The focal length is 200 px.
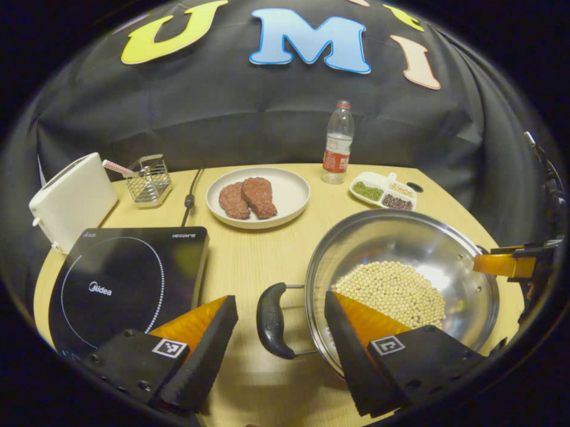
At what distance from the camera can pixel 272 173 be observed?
0.450 m

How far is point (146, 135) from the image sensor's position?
0.410 meters

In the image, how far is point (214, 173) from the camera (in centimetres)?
50.0

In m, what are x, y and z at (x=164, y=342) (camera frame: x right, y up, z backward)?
(-0.060, -0.075, -0.061)

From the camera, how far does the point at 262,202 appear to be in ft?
1.196

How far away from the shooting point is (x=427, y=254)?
9.15 inches

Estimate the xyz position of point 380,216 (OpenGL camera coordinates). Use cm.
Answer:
(13.1, -0.4, -23.9)

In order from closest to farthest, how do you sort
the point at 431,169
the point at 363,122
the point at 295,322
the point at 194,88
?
the point at 295,322 < the point at 194,88 < the point at 363,122 < the point at 431,169

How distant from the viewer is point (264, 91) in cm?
40.8

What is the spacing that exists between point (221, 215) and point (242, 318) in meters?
0.195

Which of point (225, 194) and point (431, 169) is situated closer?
point (225, 194)

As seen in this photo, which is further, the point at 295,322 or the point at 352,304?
the point at 295,322

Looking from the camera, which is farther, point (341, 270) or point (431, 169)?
point (431, 169)

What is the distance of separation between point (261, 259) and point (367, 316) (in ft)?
0.663

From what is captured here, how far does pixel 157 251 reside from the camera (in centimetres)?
20.7

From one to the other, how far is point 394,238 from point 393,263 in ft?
0.142

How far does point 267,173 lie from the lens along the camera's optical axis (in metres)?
0.451

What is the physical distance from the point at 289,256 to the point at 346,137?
12.46 inches

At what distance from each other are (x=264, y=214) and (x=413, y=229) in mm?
255

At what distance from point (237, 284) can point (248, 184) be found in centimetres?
23.6

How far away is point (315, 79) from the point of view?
387 millimetres

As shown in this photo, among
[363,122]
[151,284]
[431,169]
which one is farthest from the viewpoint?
[431,169]

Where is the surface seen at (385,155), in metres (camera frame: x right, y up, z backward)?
(0.341, 0.221, -0.554)
